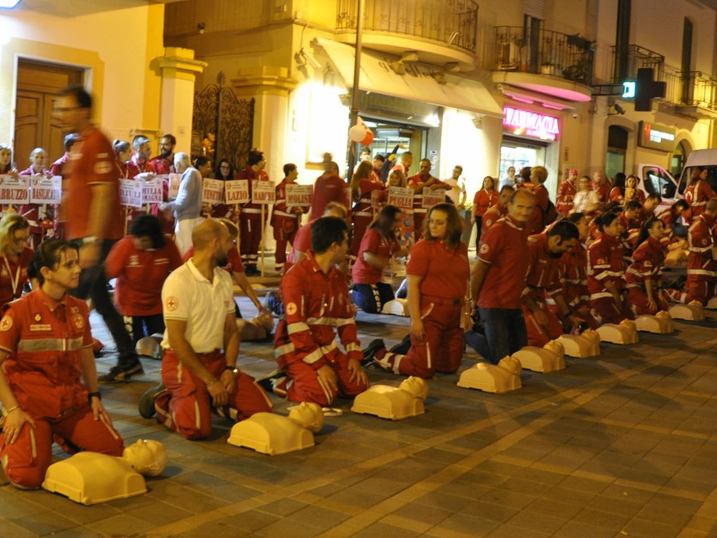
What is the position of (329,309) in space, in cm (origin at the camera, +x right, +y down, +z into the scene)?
(-23, 31, 755)

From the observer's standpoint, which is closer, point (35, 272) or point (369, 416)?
point (35, 272)

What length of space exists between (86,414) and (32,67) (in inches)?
437

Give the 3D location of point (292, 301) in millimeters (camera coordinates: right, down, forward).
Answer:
(-506, 247, 7355)

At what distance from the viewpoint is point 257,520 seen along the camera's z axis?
488cm

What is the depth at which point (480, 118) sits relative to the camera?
26.1 meters

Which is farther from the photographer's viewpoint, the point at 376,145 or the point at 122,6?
the point at 376,145

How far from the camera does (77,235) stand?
22.7ft

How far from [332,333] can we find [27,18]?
31.8 feet

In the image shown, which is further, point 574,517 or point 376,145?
point 376,145

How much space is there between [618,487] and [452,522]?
143cm

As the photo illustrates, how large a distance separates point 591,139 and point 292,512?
2832cm

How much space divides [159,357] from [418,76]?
627 inches

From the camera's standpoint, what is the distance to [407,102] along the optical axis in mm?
23472

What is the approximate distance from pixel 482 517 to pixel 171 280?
2.54 m

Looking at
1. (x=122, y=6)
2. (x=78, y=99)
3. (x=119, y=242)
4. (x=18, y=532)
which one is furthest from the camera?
(x=122, y=6)

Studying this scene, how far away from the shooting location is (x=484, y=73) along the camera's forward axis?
26480 millimetres

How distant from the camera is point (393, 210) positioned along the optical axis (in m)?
11.4

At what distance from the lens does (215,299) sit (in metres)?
6.50

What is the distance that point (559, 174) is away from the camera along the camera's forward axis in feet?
98.3

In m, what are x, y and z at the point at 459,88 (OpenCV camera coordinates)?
(2.56, -4.59, 24.89)

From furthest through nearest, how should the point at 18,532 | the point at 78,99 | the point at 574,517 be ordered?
the point at 78,99 → the point at 574,517 → the point at 18,532

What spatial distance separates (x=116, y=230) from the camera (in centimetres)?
755
